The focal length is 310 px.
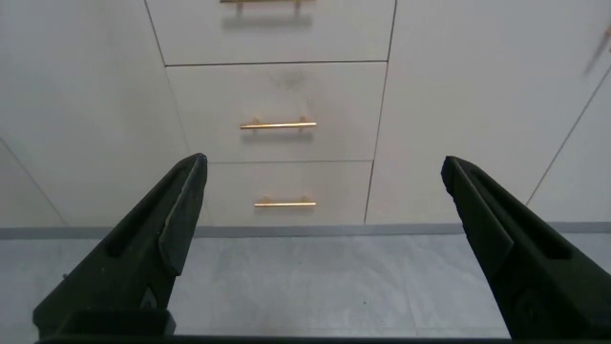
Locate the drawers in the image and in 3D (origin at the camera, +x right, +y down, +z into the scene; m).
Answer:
[277,124], at (-0.056, -0.097, 0.638)

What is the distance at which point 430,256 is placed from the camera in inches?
33.64

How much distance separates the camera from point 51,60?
0.557 metres

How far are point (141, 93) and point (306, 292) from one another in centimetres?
58.3

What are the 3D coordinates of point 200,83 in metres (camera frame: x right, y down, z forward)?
(-0.197, -0.168, 0.589)

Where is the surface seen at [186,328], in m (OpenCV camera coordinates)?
(-0.273, 0.361, 0.721)

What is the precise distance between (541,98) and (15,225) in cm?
135.2

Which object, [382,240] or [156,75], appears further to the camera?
[382,240]

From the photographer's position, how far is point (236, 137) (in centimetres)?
67.1

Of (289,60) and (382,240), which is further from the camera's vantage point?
(382,240)

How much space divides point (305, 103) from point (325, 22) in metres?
0.155

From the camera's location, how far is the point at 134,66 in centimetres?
56.1

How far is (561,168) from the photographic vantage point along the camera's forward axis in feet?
2.470

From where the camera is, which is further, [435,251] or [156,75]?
[435,251]

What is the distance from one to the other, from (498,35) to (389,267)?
583 millimetres

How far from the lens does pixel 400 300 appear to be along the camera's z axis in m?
0.767

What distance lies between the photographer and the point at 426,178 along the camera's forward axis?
76.5 cm

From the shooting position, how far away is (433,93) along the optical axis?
617 millimetres
